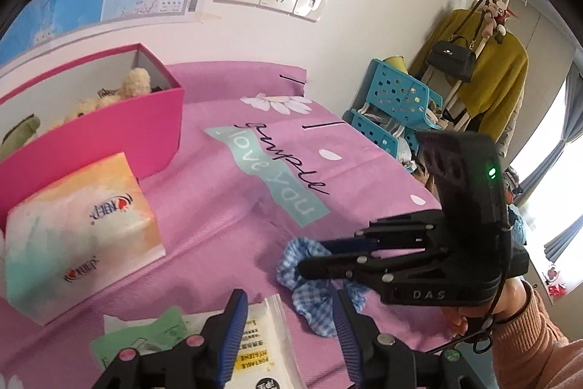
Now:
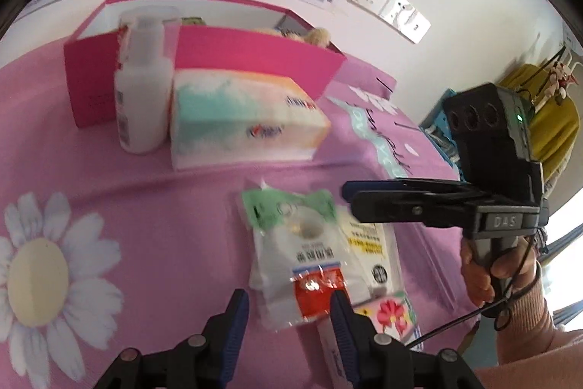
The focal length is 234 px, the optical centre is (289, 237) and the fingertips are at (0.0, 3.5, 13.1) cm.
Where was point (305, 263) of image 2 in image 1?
out of view
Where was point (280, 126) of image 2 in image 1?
[91, 257]
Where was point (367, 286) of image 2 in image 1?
out of view
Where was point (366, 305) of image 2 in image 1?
out of view
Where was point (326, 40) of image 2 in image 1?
[142, 84]
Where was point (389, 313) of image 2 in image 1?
out of view
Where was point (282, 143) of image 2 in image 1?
[112, 263]
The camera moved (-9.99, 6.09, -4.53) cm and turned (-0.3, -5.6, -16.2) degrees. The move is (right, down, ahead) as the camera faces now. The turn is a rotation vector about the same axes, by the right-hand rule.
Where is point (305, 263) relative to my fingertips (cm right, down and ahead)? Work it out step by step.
Match in image 1: out of view, so can't triangulate
Depth: about 14.0 cm
Right of the camera = (x - centre x) * depth / focal length = (305 - 289) * 14.0 / 234 = 1.0 cm
Down from the camera = (y - centre y) * depth / focal length = (263 - 237) * 14.0 / 234 = 1.6 cm
Offset = (right, down, depth) - fingertips = (1.0, 1.6, 14.0) - (0.0, 3.5, 13.1) = (1.0, -1.9, 0.9) cm
Between the fingers? maybe
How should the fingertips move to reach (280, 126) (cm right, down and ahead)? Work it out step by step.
Match in image 1: (91, 257)
Lens distortion: too large to triangulate
Depth: about 15.8 cm
Right of the camera: about -0.6 cm
Down from the camera: about -8.1 cm
Offset = (right, down, depth) - fingertips = (-0.6, -8.1, 15.8) - (0.0, 3.5, 13.1) = (-0.6, -11.6, 2.7) cm
Between the fingers? no
